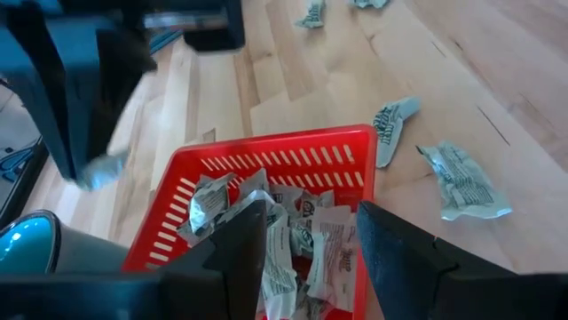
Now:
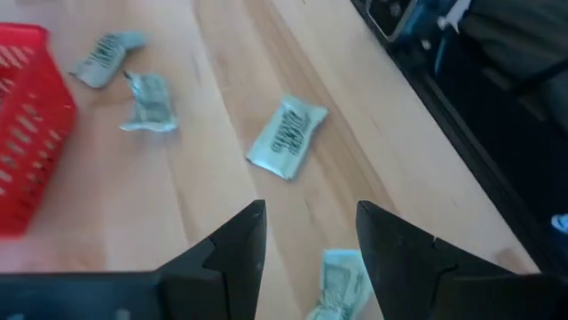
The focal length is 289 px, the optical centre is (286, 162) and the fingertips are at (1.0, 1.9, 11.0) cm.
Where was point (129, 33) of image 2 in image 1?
[402, 102]
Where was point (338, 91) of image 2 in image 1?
out of view
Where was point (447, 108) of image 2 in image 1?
out of view
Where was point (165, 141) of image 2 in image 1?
[488, 226]
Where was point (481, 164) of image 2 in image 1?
out of view
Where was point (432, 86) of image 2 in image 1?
out of view
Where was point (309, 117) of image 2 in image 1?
out of view
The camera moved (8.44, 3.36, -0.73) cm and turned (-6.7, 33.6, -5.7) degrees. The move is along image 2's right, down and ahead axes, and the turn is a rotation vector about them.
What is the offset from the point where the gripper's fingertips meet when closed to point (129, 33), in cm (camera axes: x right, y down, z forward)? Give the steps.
In image 1: (402, 102)
Lens distortion: small
Corrected for the turn = (402, 102) rotated by (6.7, -33.6, 5.7) degrees = (234, 73)
Parallax in x = 234 - 129 = 105 px
Pixels from centre = 234 - 286 = -52 px
Depth = (focal length * move right - pixels from centre * move ahead) / parallax = (289 * 8.44 - (-52) * (-0.73)) / 105 = (2439.16 - 37.96) / 105 = 2401.2 / 105 = 22.9 cm
Right of the camera ~ -12.7 cm
Down from the camera ~ -10.4 cm
From the fingertips = (right, down, depth) - fingertips = (-12.7, -10.4, 22.9) - (1.0, 1.9, 11.0) = (-13.7, -12.3, 11.9) cm
Would closing now pinch that exact spot? no
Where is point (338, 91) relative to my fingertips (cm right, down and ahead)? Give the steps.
In image 1: out of view, so can't triangulate
Depth ~ 23.0 cm
Right of the camera = (x - centre x) * depth / focal length = (338 - 286) * 23.0 / 289 = 4.1 cm
Down from the camera = (y - centre y) * depth / focal length = (91 - 162) * 23.0 / 289 = -5.7 cm
From the fingertips = (right, down, depth) - fingertips = (4.1, -5.7, 23.0) - (1.0, 1.9, 11.0) = (3.1, -7.6, 12.0) cm
Would closing now pinch that exact spot? no
